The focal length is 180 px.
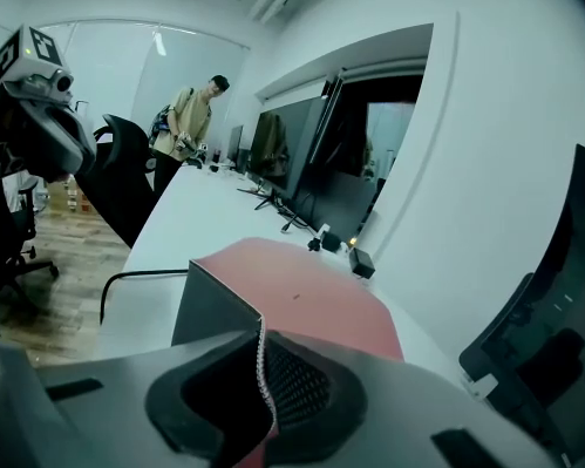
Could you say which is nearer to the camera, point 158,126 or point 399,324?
point 399,324

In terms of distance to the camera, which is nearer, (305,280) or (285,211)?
(305,280)

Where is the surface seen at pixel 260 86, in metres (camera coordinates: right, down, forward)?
(-0.326, -1.851, 1.846)

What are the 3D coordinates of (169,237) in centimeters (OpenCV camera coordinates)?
(-26.1, 0.4, 32.2)

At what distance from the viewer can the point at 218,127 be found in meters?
1.971

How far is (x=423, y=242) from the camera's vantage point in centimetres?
48.0

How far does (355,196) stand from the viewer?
58.7 centimetres

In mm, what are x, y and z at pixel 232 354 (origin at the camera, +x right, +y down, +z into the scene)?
(-28, 61, 73)

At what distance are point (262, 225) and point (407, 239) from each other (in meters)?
0.470

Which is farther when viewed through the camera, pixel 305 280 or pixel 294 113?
pixel 294 113

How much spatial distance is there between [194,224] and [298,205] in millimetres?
531

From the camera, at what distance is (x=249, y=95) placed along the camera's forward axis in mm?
1965

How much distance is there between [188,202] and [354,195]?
0.564 meters

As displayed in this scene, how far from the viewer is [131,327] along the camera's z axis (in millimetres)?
135

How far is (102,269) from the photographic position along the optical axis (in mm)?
808

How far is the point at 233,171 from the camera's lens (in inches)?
63.71

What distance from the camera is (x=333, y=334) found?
0.251m

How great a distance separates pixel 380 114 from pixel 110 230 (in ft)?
7.955

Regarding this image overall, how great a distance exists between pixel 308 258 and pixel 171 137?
1.661 m

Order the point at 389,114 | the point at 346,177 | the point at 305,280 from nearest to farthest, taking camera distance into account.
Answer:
the point at 305,280, the point at 346,177, the point at 389,114

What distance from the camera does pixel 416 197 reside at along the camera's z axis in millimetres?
512

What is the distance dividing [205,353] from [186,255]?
0.932ft

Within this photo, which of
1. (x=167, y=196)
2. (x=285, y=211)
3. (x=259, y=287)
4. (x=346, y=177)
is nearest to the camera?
(x=259, y=287)
